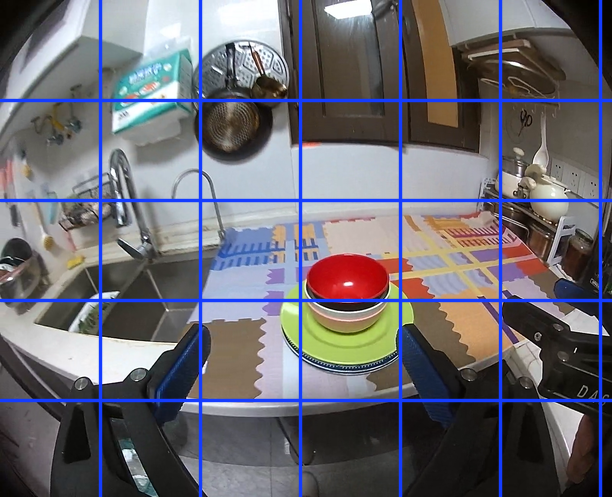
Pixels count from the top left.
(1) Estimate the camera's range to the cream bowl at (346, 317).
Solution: 287 millimeters
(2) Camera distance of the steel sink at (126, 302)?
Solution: 513 millimeters
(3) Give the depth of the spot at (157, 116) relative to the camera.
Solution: 416 millimeters
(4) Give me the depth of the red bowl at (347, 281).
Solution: 370 millimeters
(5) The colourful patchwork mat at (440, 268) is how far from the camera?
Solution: 471 millimeters
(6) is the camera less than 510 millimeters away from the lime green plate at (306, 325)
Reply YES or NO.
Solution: YES
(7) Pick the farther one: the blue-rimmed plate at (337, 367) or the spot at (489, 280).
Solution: The spot at (489, 280)
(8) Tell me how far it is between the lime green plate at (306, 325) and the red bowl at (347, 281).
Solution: 95 millimeters
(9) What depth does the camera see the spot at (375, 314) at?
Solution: 296 millimeters
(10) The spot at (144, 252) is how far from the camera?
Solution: 583 millimeters
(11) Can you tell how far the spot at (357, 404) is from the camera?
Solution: 256 millimeters
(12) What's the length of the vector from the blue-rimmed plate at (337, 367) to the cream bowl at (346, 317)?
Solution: 68 millimeters
